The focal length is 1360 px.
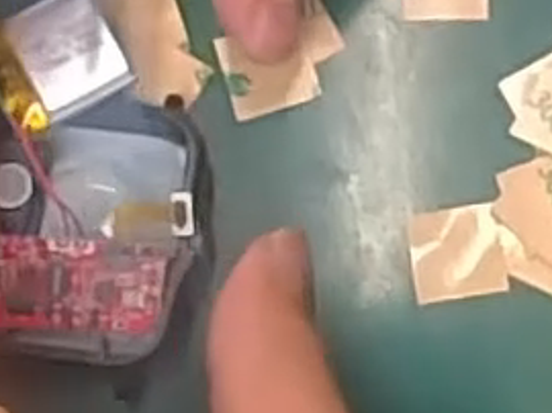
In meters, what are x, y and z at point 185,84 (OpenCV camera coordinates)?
(-0.015, -0.021, 0.232)

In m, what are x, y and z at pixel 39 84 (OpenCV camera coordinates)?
(-0.037, -0.019, 0.217)

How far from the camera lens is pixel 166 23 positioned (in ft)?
0.770

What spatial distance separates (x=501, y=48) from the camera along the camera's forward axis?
229 mm

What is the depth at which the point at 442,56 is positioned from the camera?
0.230 m

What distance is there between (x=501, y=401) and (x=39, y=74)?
0.090 meters

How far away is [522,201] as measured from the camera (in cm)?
22.1

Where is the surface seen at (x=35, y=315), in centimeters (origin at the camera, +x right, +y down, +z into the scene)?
(-3.8, 1.7, 21.7)

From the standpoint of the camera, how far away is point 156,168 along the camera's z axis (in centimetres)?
22.6

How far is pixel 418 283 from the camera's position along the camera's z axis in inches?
8.68

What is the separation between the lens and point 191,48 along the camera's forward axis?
233 millimetres

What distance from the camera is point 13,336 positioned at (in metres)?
0.216

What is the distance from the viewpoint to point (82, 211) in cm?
22.7

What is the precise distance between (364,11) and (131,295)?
0.206 feet

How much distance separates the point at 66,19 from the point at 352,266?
61 millimetres

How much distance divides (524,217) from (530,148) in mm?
12

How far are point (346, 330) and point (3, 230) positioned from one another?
0.187 ft

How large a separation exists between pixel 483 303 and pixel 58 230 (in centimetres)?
6.9
